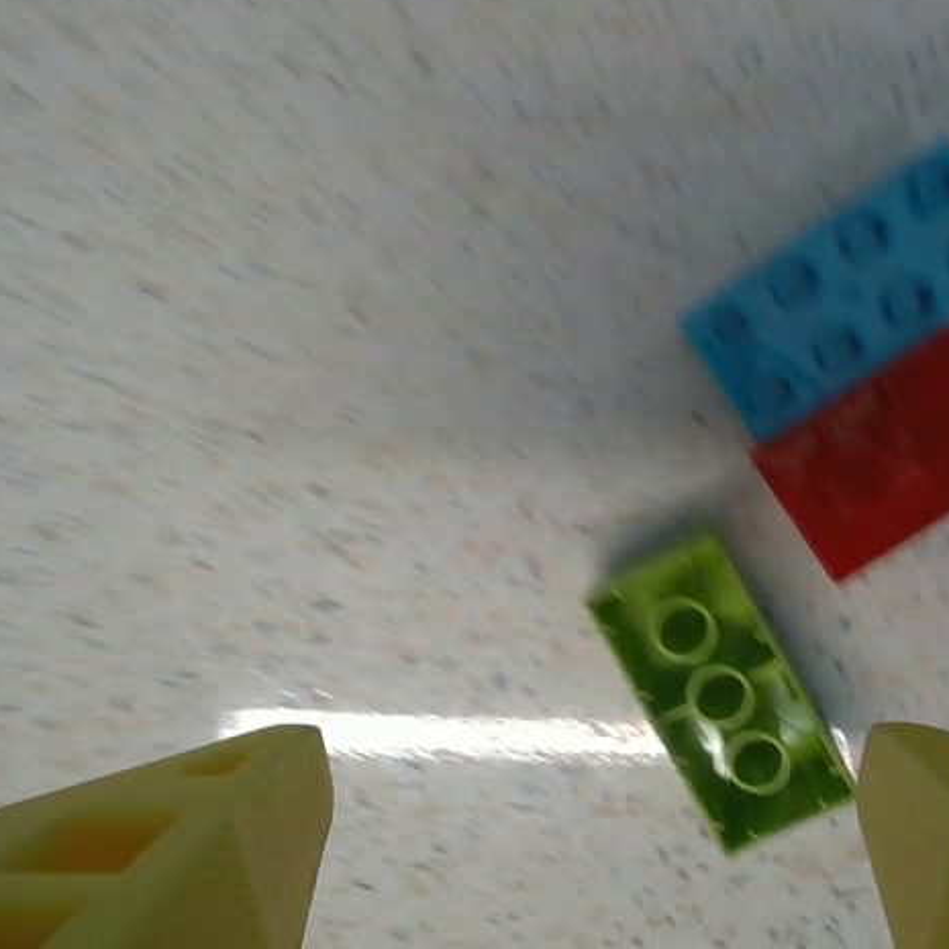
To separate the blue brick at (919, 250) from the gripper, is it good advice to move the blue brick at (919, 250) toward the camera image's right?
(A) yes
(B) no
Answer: (A) yes
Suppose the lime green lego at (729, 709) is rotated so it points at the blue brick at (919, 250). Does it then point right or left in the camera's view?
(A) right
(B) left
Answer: (A) right
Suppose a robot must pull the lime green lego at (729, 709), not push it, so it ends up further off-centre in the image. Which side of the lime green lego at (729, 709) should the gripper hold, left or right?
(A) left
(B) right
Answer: (B) right
